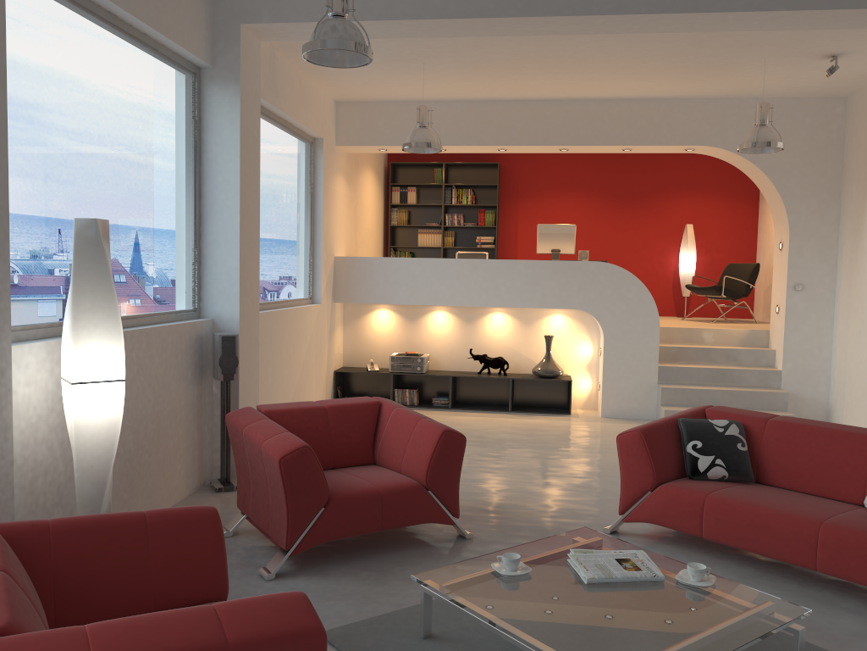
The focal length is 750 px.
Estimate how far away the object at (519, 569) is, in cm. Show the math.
Edge pixels: (492, 568), (530, 567)
True span ≈ 16.3 cm
Span in the image = √((530 - 492)² + (568 - 567)²) = 38 px
Distance = focal length · true span / span in the image = 750 · 16.3 / 38 = 321.7 cm
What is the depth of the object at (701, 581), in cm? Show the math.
Edge pixels: (675, 575), (715, 580)
True span ≈ 17.1 cm
Span in the image = √((715 - 675)² + (580 - 575)²) = 40 px
Distance = focal length · true span / span in the image = 750 · 17.1 / 40 = 320.6 cm
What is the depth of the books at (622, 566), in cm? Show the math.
Edge pixels: (572, 566), (657, 566)
True span ≈ 37.3 cm
Span in the image = 657 - 572 = 85 px
Distance = focal length · true span / span in the image = 750 · 37.3 / 85 = 329.1 cm
